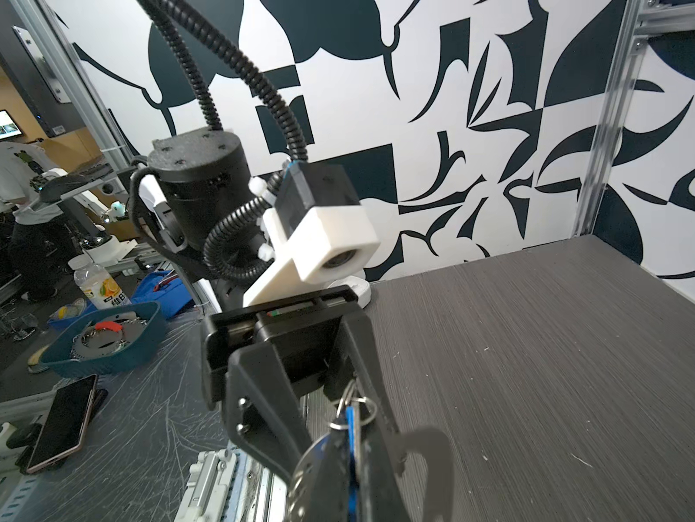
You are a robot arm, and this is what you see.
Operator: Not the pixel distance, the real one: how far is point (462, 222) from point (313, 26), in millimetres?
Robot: 515 millimetres
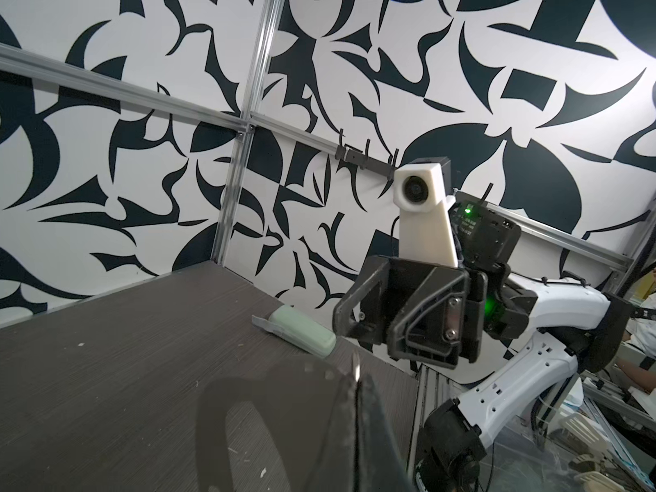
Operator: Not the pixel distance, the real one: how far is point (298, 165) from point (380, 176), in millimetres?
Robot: 253 millimetres
